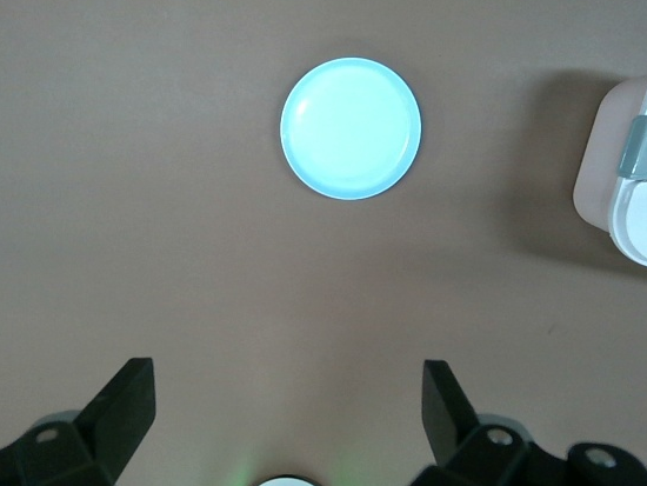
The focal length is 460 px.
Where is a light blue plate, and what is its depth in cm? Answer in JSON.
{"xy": [351, 128], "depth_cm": 61.5}
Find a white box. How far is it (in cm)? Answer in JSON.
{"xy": [642, 179], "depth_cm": 46.6}
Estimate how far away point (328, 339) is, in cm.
67.7
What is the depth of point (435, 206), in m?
0.635
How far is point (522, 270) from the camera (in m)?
0.647
